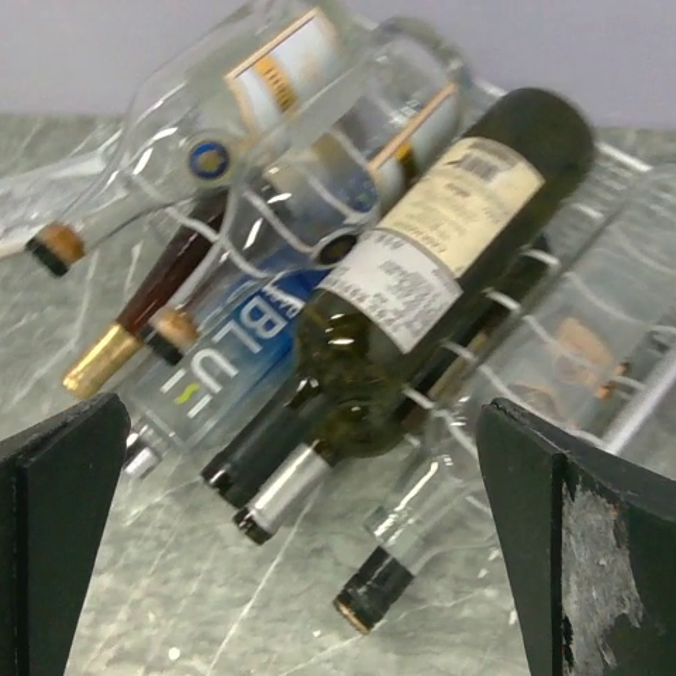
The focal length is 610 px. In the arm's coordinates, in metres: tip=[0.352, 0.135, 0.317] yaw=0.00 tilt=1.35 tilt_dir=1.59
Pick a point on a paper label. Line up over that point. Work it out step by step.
Paper label: pixel (293, 64)
Going straight down, the gripper lands at: (364, 556)
Error right in the image ≈ -0.027 m
Error up in the image ≈ 0.276 m
Image right, in the arm's axes = (cos(yaw), sin(yaw)) = (cos(0.00), sin(0.00)) = (1.000, 0.000)
Image up, in the arm's axes = (-sin(yaw), cos(yaw)) = (0.000, 1.000)
Move = error right * image right + error up * image up = -0.027 * (1.000, 0.000) + 0.276 * (0.000, 1.000) = (-0.027, 0.276) m
Goal = tip + move = (0.352, 0.135) + (-0.027, 0.276) = (0.325, 0.411) m
Distance to move = sqrt((-0.027)^2 + 0.276^2) = 0.277 m
Lined up to begin with (within 0.02 m)? 0.277 >= 0.02, so no
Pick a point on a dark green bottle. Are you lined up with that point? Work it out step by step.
Dark green bottle: pixel (397, 296)
Going straight down, the gripper lands at: (364, 556)
Error right in the image ≈ 0.028 m
Error up in the image ≈ 0.108 m
Image right, in the arm's axes = (cos(yaw), sin(yaw)) = (cos(0.00), sin(0.00)) = (1.000, 0.000)
Image up, in the arm's axes = (-sin(yaw), cos(yaw)) = (0.000, 1.000)
Move = error right * image right + error up * image up = 0.028 * (1.000, 0.000) + 0.108 * (0.000, 1.000) = (0.028, 0.108) m
Goal = tip + move = (0.352, 0.135) + (0.028, 0.108) = (0.380, 0.243) m
Distance to move = sqrt(0.028^2 + 0.108^2) = 0.112 m
Lined up (within 0.02 m)? 0.112 >= 0.02, so no
